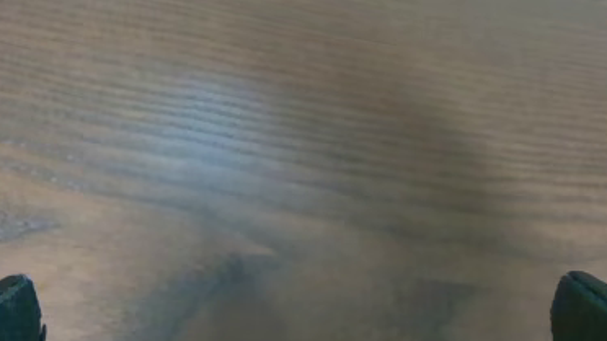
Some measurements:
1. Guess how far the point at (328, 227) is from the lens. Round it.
About 21 centimeters
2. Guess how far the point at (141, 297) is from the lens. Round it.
About 18 centimeters
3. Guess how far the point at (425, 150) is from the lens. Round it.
About 23 centimeters
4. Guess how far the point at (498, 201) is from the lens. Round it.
About 23 centimeters
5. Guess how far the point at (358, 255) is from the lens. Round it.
About 21 centimeters
